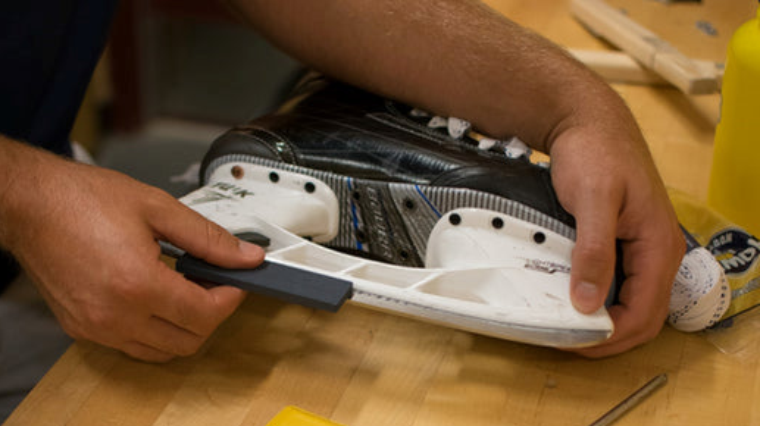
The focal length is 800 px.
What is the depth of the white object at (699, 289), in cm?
73.6
